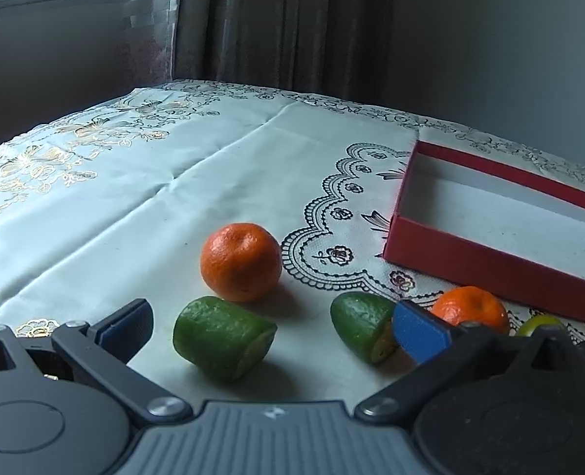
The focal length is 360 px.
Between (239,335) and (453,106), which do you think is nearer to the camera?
(239,335)

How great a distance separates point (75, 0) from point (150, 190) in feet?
2.264

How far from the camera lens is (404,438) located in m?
0.054

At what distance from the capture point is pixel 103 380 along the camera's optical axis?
0.067 meters

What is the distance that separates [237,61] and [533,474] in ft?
2.836

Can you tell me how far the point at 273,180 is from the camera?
0.323 m

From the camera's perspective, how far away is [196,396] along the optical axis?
0.143 meters

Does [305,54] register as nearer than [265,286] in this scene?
No

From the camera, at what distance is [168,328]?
0.568 feet

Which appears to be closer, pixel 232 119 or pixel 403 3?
pixel 232 119

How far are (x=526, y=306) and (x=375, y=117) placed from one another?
410 mm

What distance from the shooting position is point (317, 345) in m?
0.176

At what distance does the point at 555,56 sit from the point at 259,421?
126.8 centimetres

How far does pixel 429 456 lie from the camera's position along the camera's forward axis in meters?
0.048

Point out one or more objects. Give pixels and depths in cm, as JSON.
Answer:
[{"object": "green half-fruit", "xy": [225, 338], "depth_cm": 14.0}]

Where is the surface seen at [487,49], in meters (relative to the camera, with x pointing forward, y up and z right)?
(0.952, 0.600, 0.650)

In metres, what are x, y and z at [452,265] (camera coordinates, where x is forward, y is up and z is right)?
(0.214, -0.018, 0.101)

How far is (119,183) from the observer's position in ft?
0.953
